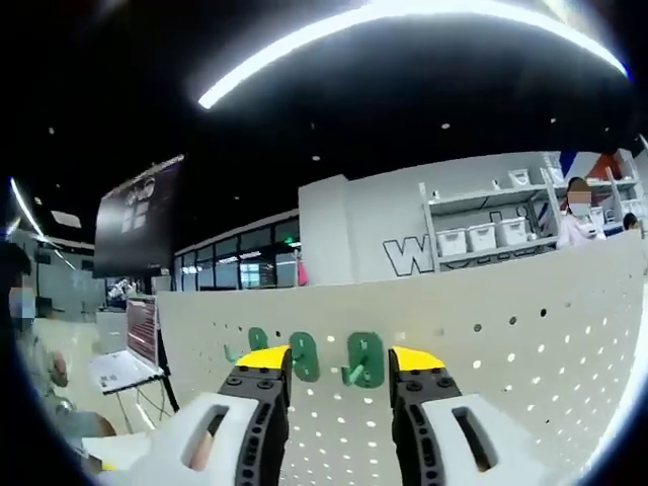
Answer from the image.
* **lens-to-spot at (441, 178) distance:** 2.44 m
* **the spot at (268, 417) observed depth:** 0.05 m
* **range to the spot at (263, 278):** 3.88 m
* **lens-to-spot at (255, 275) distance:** 3.97 m
